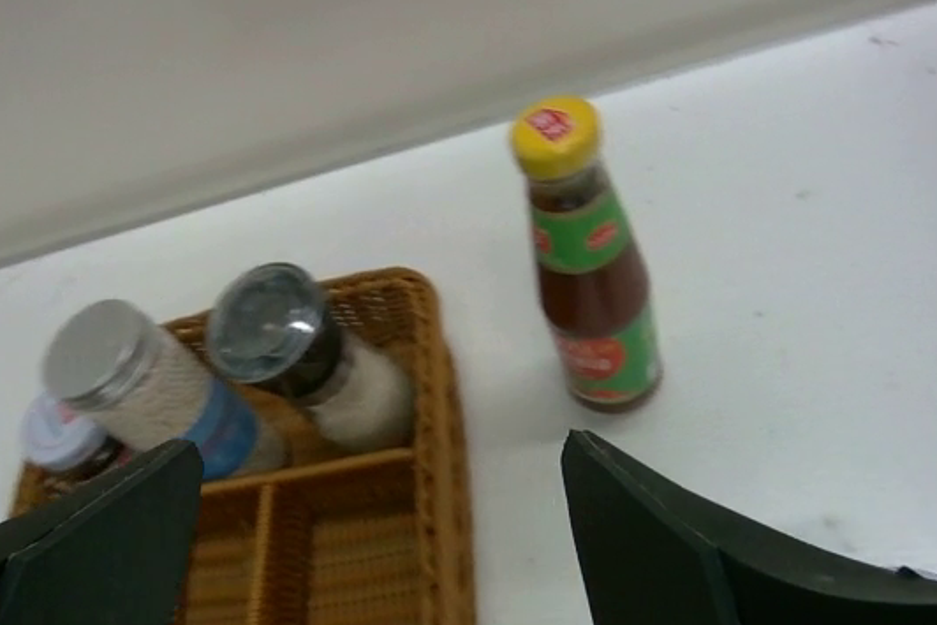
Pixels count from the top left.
<question>Does the sauce bottle at x=594, y=277 surpass 3 inches in width? Yes or no?</question>
<answer>No.</answer>
<question>How far is the sauce bottle at x=594, y=277 from me, looking through this camera? Reply in plain English.</question>
<answer>It's about 11.5 inches away.</answer>
